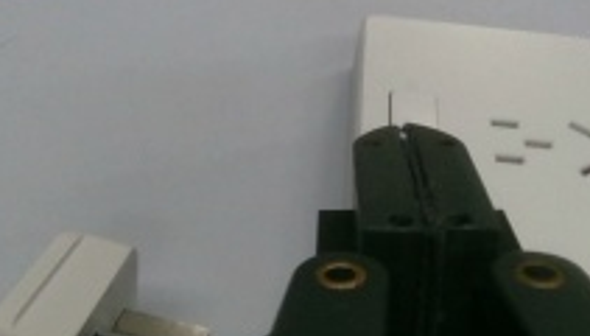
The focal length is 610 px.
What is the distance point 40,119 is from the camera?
19.4 centimetres

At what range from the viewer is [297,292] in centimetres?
6.9

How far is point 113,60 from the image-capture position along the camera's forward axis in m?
0.210

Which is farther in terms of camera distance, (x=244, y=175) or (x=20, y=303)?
(x=244, y=175)

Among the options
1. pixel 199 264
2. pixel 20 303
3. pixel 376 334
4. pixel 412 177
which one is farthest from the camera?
pixel 199 264

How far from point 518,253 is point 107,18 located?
0.613ft

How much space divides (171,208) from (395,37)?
0.086 metres

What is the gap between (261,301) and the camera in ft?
0.530

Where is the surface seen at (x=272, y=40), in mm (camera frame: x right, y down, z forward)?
(-8, -46, 219)

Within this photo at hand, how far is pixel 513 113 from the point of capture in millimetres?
171

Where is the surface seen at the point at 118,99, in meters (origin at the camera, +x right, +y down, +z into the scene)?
(-0.057, -0.022, 0.200)

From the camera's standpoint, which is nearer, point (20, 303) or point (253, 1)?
point (20, 303)

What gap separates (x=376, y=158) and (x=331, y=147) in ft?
0.319

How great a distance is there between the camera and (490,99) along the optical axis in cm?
17.4

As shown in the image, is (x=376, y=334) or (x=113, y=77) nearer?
(x=376, y=334)

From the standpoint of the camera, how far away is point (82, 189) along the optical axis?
179 millimetres

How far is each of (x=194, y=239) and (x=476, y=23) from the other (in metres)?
0.137

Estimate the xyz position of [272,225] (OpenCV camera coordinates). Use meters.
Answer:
(-0.006, 0.016, 0.175)

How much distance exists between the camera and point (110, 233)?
0.563 ft

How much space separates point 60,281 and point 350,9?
0.151 metres

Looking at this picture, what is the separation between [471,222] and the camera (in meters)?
0.079

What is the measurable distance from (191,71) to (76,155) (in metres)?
0.047

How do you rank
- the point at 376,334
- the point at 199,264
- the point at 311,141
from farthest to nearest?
the point at 311,141
the point at 199,264
the point at 376,334
